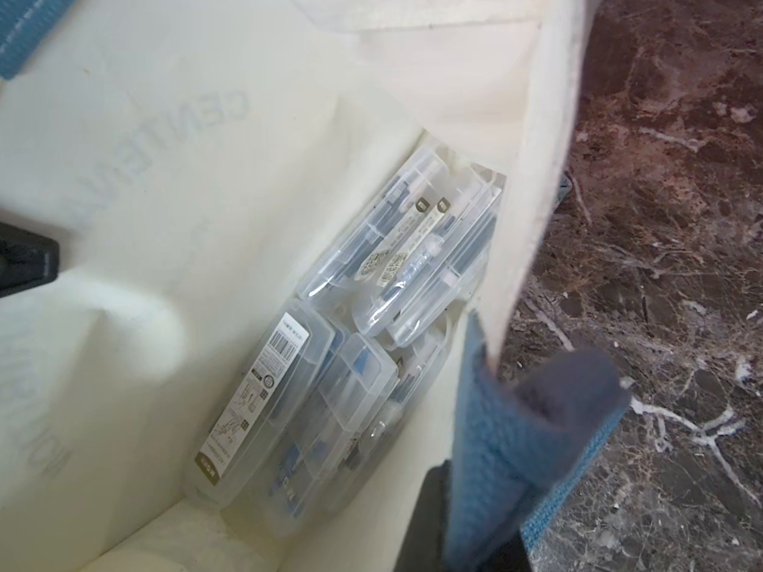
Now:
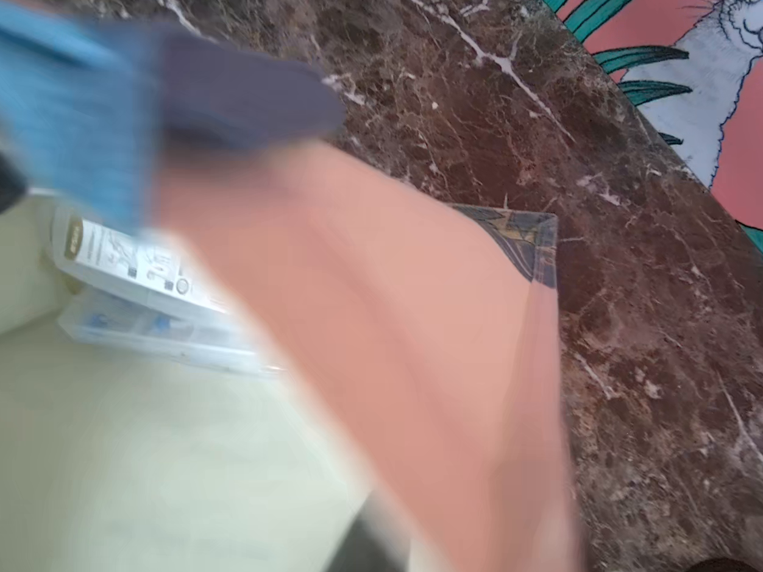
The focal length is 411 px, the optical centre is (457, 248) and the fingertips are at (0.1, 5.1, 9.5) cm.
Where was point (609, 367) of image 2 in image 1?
[683, 120]
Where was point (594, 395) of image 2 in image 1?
[679, 157]
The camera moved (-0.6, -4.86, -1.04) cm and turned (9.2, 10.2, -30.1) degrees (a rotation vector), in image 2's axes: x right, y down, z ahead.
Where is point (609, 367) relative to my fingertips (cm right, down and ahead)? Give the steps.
Same point in image 1: (683, 120)
Lens distortion: small, but non-square pixels can throw off triangulation
Depth by eye ~ 32.9 cm
Right of the camera ~ 12.2 cm
Down from the camera ~ 8.9 cm
Offset = (right, down, depth) - fingertips = (12.2, 8.9, 32.9) - (0.1, 5.1, 9.5) = (12.1, 3.8, 23.4) cm
Is that point where the fingertips would close? no
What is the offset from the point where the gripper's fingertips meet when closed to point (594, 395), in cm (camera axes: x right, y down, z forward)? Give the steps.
Same point in image 1: (679, 157)
Lens distortion: small, but non-square pixels can throw off triangulation
Depth by eye ~ 32.2 cm
Right of the camera ~ 10.8 cm
Down from the camera ~ 10.7 cm
Offset = (right, down, depth) - fingertips = (10.8, 10.7, 32.2) - (0.1, 5.1, 9.5) = (10.7, 5.6, 22.7) cm
Is that point where the fingertips would close? no
